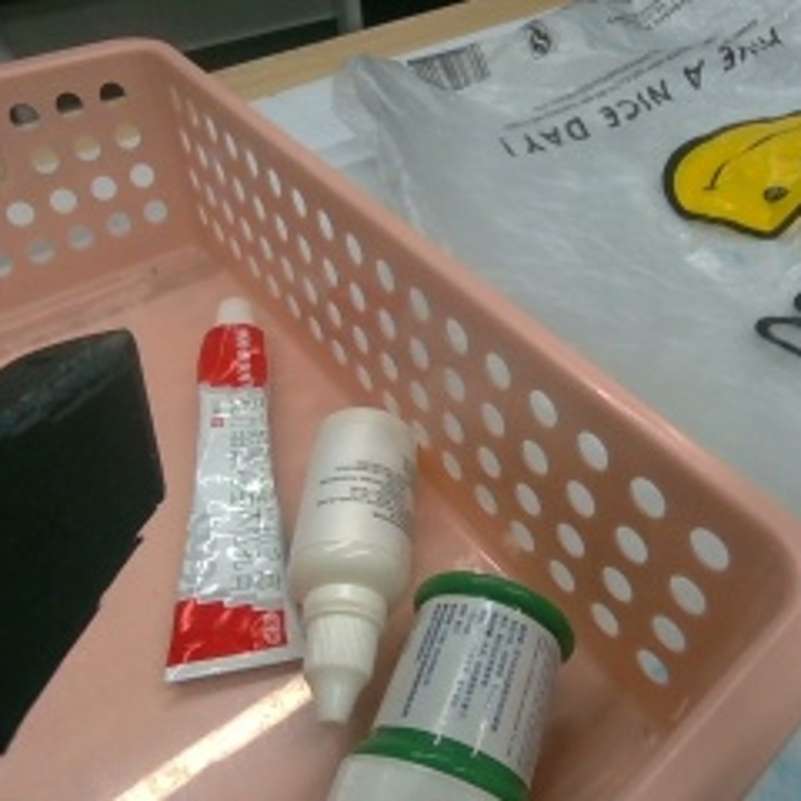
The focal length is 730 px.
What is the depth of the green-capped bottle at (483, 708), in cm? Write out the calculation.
Physical span: about 3.3 cm
Endpoints: (392, 682), (546, 726)
Apparent span = sqrt((546 - 392)^2 + (726 - 682)^2) = 160 px
Depth = focal length * physical span / apparent span = 730 * 3.3 / 160 = 15.1 cm
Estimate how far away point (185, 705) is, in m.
0.180
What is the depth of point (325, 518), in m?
0.182
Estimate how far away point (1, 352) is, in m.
0.267
